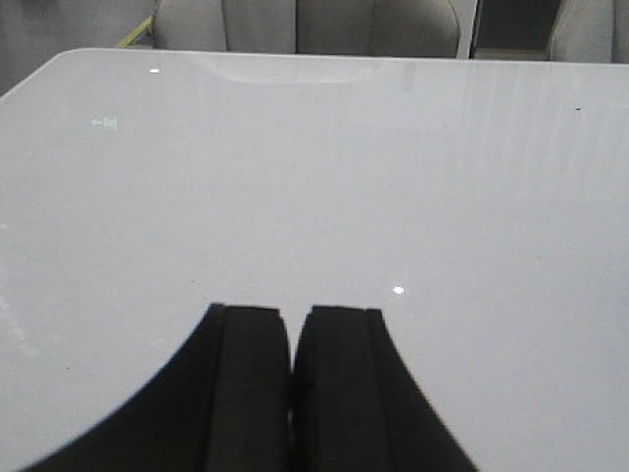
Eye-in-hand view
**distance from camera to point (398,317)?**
0.393 m

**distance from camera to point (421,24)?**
1.027 m

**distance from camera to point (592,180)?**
0.559 m

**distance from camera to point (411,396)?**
0.092 m

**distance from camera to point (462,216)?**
0.500 m

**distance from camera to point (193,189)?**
0.526 m

